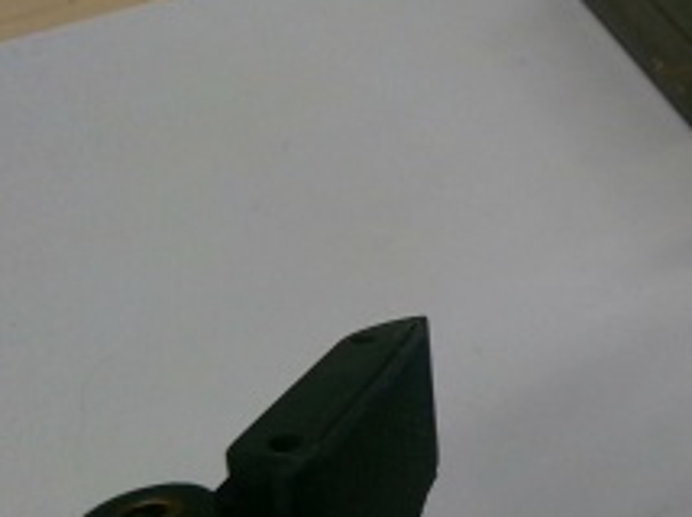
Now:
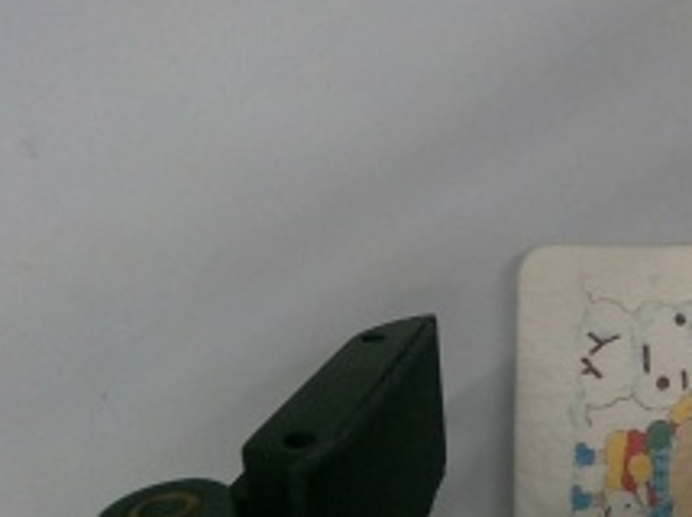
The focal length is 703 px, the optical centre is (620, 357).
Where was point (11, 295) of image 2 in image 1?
[467, 418]
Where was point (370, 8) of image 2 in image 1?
[652, 296]
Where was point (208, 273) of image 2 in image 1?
[566, 415]
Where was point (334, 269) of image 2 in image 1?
[630, 419]
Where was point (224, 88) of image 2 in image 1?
[579, 328]
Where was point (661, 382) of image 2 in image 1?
out of view
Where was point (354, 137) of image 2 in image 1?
[642, 356]
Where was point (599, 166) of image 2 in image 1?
out of view
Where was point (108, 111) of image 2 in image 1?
[521, 334]
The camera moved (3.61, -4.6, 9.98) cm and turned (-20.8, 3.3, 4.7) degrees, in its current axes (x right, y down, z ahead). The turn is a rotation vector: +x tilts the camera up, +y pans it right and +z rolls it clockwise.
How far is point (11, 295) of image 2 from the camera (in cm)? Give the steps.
Match in image 1: (467, 418)
Lens distortion: too large to triangulate
Depth ~ 11.2 cm
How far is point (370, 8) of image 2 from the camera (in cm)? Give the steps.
Match in image 1: (652, 296)
Lens distortion: small
With the camera's turn undone = (652, 296) rotated by (20.8, -3.3, -4.7) degrees = (595, 17)
Parallax in x = 595 - 370 = 225 px
Pixels from centre = 595 - 620 = -25 px
Depth = (focal length * move right - pixels from centre * move ahead) / parallax = (703 * 3.61 - (-25) * 9.98) / 225 = (2537.83 - (-249.5)) / 225 = 2787.33 / 225 = 12.4 cm
